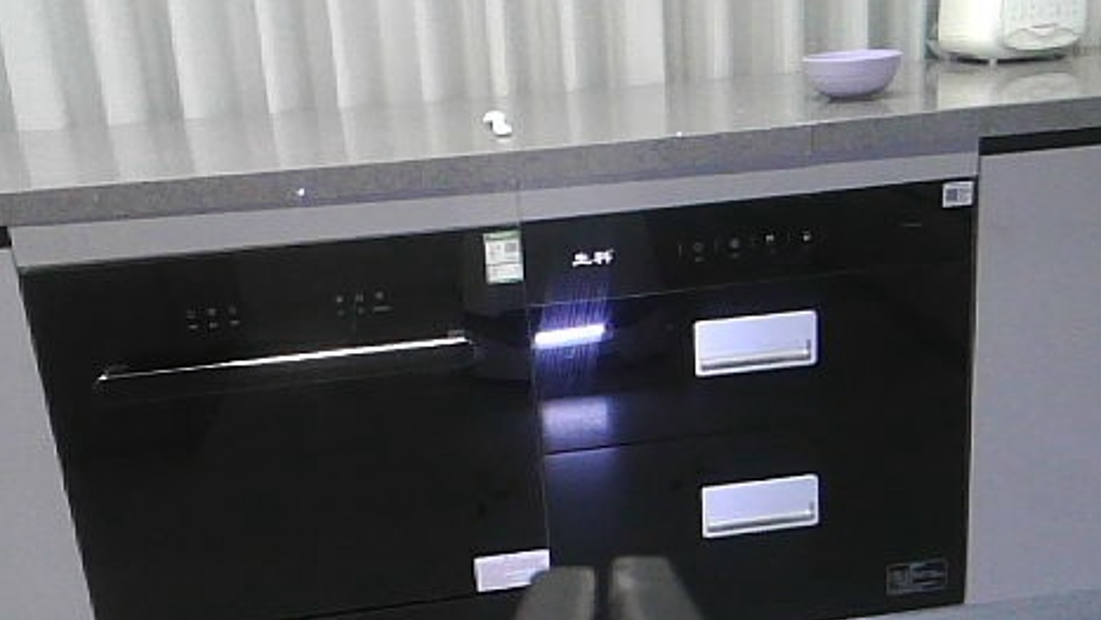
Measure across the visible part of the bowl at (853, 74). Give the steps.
Actual span ≈ 11.2 cm
Opposite edges: (807, 74), (894, 74)
Span in the image = 894 - 807 = 87 px
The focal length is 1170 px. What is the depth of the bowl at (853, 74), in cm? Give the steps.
Depth = focal length × actual span / span in the image = 1170 × 11.2 / 87 = 150.6 cm
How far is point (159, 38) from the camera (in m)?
1.911
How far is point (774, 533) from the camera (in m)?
1.591
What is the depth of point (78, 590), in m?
1.470
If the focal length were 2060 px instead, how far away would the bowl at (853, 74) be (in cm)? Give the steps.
Depth = focal length × actual span / span in the image = 2060 × 11.2 / 87 = 265.2 cm
